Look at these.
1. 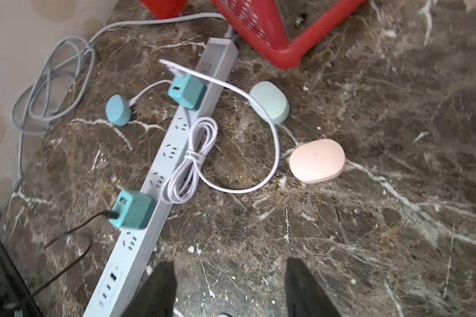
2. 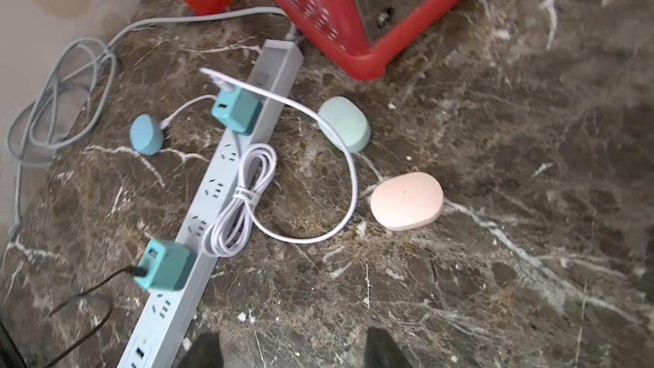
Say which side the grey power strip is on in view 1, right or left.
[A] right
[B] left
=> B
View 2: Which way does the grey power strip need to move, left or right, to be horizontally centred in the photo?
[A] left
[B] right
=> B
